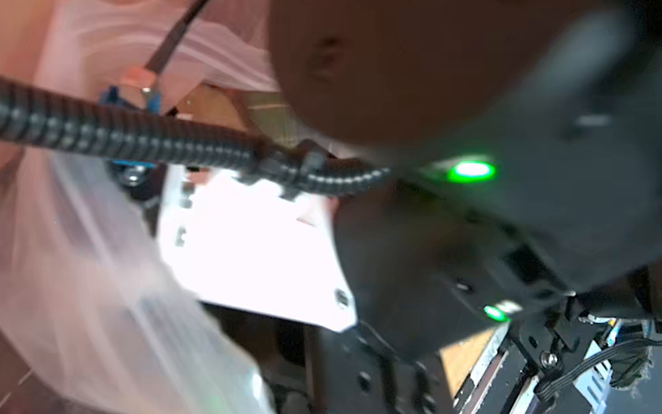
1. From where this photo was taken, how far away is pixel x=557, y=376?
About 0.432 metres.
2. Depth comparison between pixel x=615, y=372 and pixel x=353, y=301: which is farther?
Pixel x=615, y=372.
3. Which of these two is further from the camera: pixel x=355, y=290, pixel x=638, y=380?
Pixel x=638, y=380.
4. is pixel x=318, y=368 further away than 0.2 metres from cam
Nope.
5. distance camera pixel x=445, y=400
About 0.156 metres.
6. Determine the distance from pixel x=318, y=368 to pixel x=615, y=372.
About 0.442 metres.
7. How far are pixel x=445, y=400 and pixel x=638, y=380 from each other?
About 0.423 metres.
